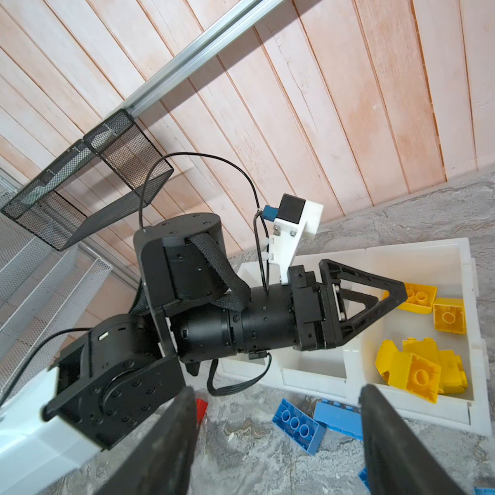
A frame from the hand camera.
the yellow lego at column 449, row 308 lateral offset from jaws ... right: 21 cm
remaining stroke from the gripper tips to the yellow lego at column 449, row 308 ... 20 cm
the blue lego at column 306, row 432 from fingertips, gripper axes ... right: 4 cm / down: 27 cm / forward: 15 cm
